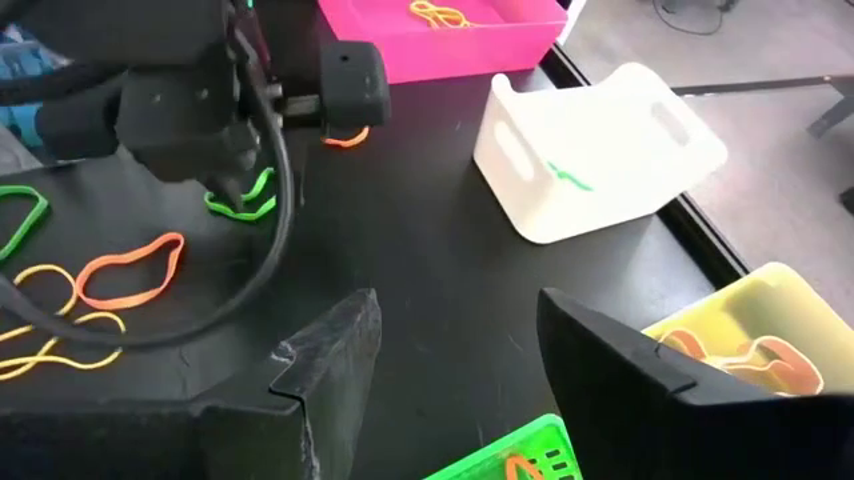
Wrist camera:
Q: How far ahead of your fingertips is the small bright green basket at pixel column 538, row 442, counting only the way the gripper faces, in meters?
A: 0.091 m
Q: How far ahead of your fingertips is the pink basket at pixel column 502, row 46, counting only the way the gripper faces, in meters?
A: 0.423 m
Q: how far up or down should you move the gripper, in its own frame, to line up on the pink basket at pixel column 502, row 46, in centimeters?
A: up: 8.5 cm
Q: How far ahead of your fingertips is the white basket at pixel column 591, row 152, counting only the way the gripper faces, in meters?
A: 0.362 m
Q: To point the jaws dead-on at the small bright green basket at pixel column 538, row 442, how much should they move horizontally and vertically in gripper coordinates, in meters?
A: right: 0.053 m, down: 0.138 m
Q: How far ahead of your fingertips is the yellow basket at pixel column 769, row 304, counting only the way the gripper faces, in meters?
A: 0.211 m
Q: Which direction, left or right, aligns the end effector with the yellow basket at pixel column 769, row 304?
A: right
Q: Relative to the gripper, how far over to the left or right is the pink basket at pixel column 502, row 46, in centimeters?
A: right: 7.3 cm
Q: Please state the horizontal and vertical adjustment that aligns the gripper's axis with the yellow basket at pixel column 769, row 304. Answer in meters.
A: right: 0.268 m, down: 0.118 m
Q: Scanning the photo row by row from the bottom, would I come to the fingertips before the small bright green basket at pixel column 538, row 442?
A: no
